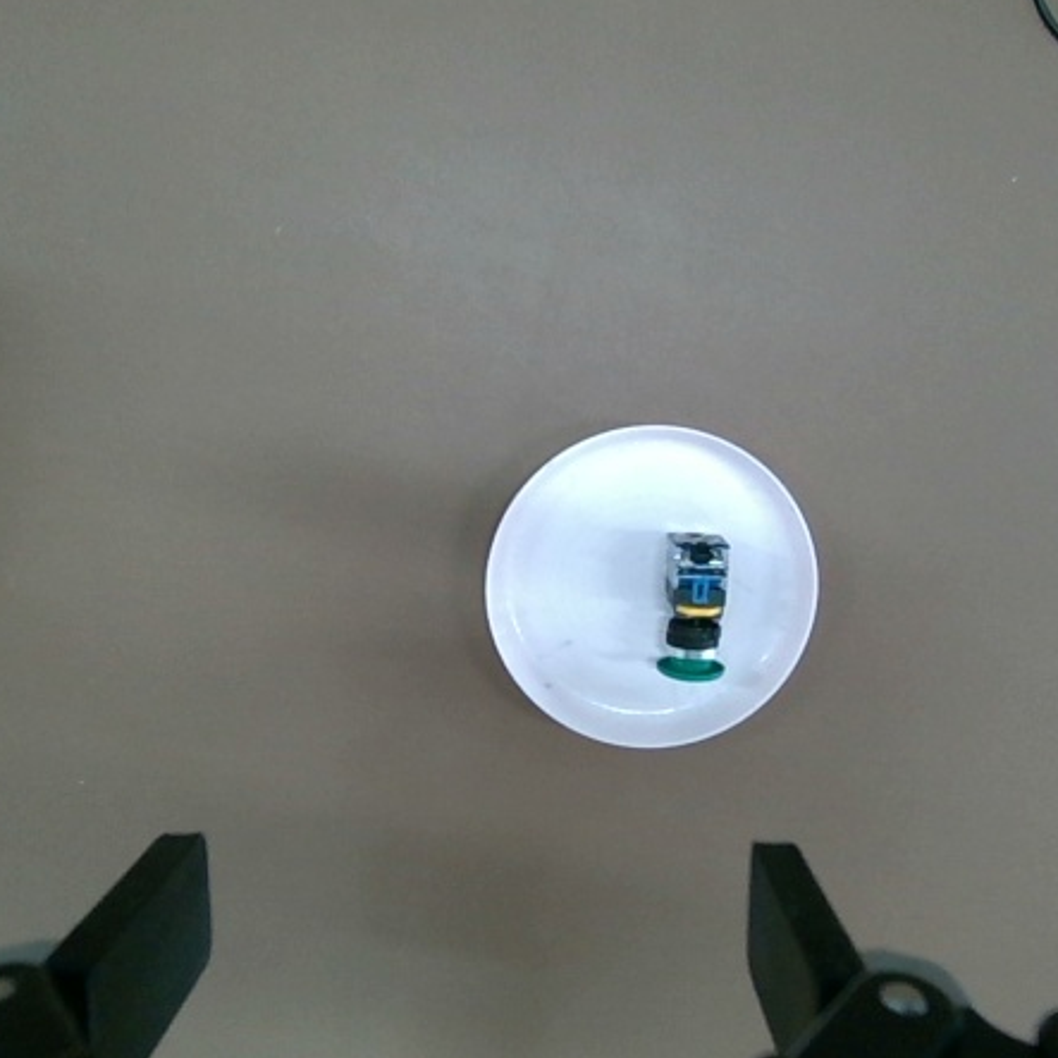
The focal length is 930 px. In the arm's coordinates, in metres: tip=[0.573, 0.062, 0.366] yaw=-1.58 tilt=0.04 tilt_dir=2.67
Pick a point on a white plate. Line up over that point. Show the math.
White plate: pixel (576, 557)
Spot straight below the gripper: (532, 537)
Error right in the image ≈ 0.025 m
Error up in the image ≈ -0.013 m
Image right, in the arm's axes = (cos(yaw), sin(yaw)) = (cos(-1.58), sin(-1.58)) = (-0.009, -1.000)
Image up, in the arm's axes = (-sin(yaw), cos(yaw)) = (1.000, -0.009)
Move = error right * image right + error up * image up = 0.025 * (-0.009, -1.000) + (-0.013) * (1.000, -0.009) = (-0.013, -0.025) m
New position = tip + move = (0.573, 0.062) + (-0.013, -0.025) = (0.560, 0.037) m
Length of the move = sqrt((-0.013)^2 + (-0.025)^2) = 0.028 m
Lined up before moving (within 0.02 m)? 0.028 >= 0.02, so no
